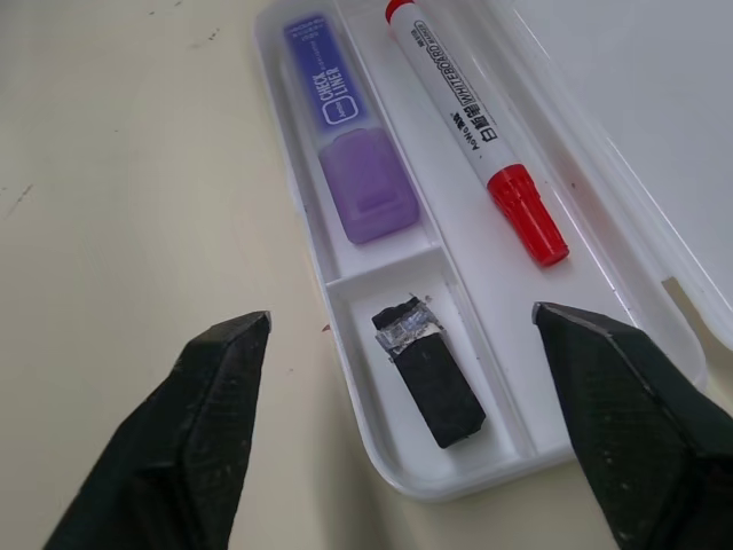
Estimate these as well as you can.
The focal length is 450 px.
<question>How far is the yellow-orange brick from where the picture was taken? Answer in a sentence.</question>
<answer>I don't see the yellow-orange brick anywhere in the frame.</answer>
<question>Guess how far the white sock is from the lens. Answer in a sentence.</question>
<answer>I'd need a view that shows the white sock, and this one doesn't.</answer>
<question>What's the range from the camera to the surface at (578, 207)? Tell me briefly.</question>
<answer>About 144 millimeters from the camera.</answer>
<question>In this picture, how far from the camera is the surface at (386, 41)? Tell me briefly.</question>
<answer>Roughly 190 millimeters.</answer>
